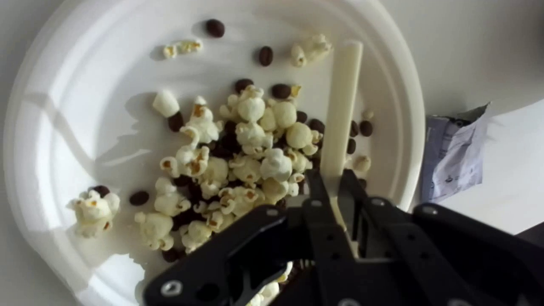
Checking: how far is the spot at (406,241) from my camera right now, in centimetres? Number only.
9.6

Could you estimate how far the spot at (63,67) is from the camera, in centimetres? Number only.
13.4

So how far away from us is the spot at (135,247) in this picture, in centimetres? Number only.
16.7

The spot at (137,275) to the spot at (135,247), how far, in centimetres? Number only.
1.5

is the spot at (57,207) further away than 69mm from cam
Yes.

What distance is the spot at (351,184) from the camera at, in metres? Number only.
0.150

